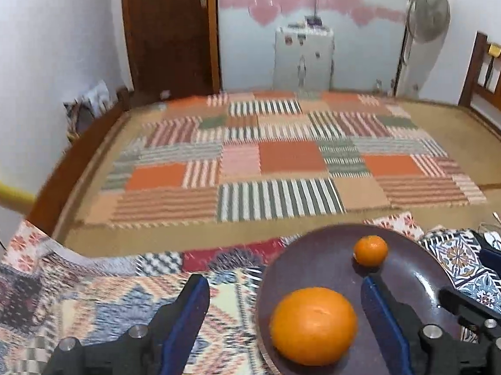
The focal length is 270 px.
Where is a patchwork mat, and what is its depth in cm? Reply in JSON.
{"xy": [277, 164], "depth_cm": 73.1}
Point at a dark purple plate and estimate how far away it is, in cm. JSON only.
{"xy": [411, 290], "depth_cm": 24.1}
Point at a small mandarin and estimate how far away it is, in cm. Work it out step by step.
Position in the image: (370, 251)
Opposite edges: (353, 251), (388, 251)
Apparent size = 388 - 353 = 35 px
Actual size ≈ 3.5 cm
Depth = focal length * actual size / apparent size = 270 * 3.5 / 35 = 27.0 cm
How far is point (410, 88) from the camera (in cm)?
184.0
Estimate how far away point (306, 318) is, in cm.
17.5
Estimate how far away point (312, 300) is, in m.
0.19
